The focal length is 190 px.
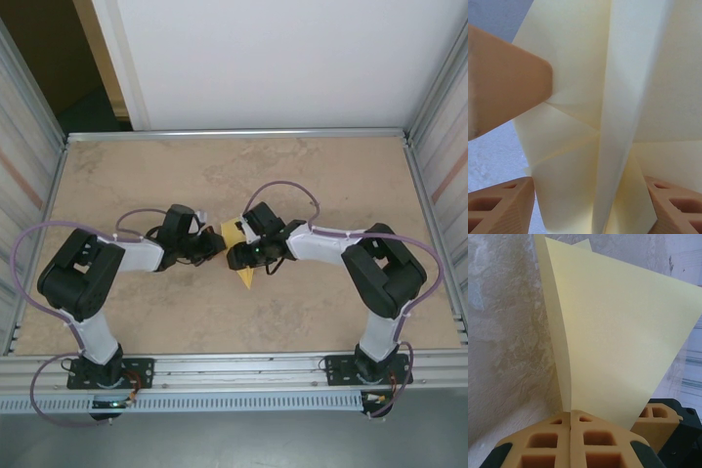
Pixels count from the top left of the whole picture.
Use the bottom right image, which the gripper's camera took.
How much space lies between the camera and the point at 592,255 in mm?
96

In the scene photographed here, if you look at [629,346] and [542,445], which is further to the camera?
[629,346]

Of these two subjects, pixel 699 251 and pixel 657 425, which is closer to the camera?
pixel 657 425

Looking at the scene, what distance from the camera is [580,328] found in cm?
9.9

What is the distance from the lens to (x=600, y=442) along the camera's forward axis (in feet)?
0.24

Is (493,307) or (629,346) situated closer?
(493,307)

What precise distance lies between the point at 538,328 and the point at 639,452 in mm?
74

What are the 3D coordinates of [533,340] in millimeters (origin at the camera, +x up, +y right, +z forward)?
(6, -28, 101)

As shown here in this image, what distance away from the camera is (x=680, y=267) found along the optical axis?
0.36 metres

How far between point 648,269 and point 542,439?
0.22 m

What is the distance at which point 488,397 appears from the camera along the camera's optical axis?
0.08 m

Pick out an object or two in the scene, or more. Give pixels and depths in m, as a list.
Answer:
- folded yellow paper (619, 341): 0.107 m

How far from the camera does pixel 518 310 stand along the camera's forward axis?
9.0 centimetres

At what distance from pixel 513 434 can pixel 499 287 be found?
0.202ft

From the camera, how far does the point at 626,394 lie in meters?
0.12

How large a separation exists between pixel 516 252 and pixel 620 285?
0.05 m

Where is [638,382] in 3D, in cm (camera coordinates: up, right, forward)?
(-1.9, 3.2, 11.7)

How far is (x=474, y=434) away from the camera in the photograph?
3.19 inches
